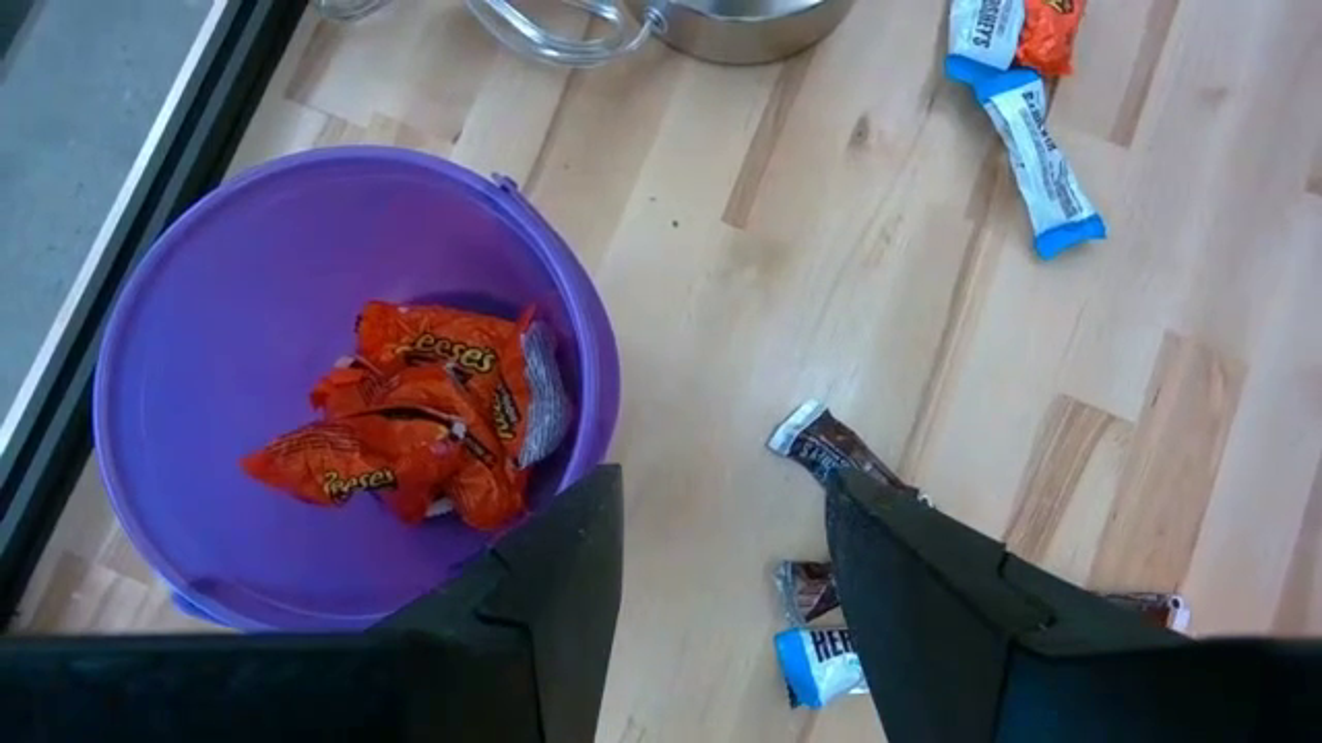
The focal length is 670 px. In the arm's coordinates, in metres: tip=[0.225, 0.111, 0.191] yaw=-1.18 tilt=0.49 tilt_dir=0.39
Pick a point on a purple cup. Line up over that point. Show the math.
Purple cup: pixel (122, 353)
Where the gripper would land: (691, 481)
Error right in the picture ≈ -0.171 m
Error up in the picture ≈ 0.038 m
Picture right, in the arm's axes = (cos(yaw), sin(yaw)) = (cos(-1.18), sin(-1.18)) = (0.381, -0.925)
Picture up, in the arm's axes = (-sin(yaw), cos(yaw)) = (0.925, 0.381)
Move = error right · picture right + error up · picture up = -0.171 · (0.381, -0.925) + 0.038 · (0.925, 0.381) = (-0.030, 0.173) m
Goal = tip + move = (0.225, 0.111) + (-0.030, 0.173) = (0.195, 0.284) m
Length of the move = √((-0.030)² + 0.173²) = 0.176 m
Lined up before moving (within 0.02 m)? 0.176 ≥ 0.02, so no
